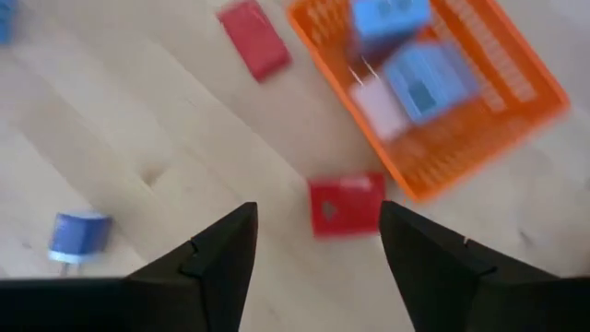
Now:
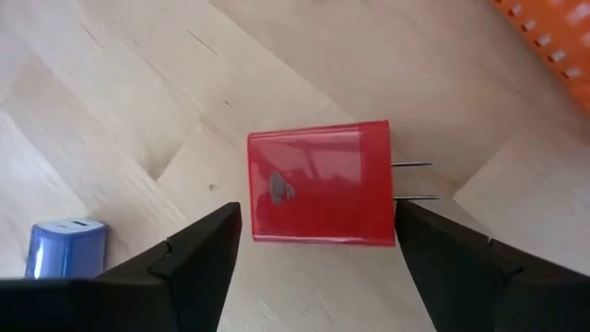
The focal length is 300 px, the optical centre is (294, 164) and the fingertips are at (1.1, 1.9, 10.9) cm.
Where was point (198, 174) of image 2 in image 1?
[182, 182]
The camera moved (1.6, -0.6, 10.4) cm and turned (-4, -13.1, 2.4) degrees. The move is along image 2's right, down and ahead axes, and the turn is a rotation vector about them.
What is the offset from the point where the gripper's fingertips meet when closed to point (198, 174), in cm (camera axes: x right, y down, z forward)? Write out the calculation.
Match in image 1: (182, 182)
Lens distortion: small
Without the rotation = (182, 182) rotated by (4, 13.1, -2.4) degrees = (256, 164)
Shift in x = 256 - 198 = 58 px
Pixels from centre = 256 - 294 = -38 px
Depth = (focal length · move right - pixels from centre · move ahead) / shift = (300 · 1.6 - (-38) · 10.4) / 58 = (480 - (-395.2)) / 58 = 875.2 / 58 = 15.1 cm
Right of the camera = (x - centre x) · depth / focal length = (198 - 294) · 15.1 / 300 = -4.8 cm
Down from the camera = (y - centre y) · depth / focal length = (174 - 164) · 15.1 / 300 = 0.5 cm
From the fingertips = (right, down, depth) - fingertips = (-4.8, 0.5, 15.1) - (1.1, 1.9, 10.9) = (-5.9, -1.4, 4.2) cm
Between the fingers? no
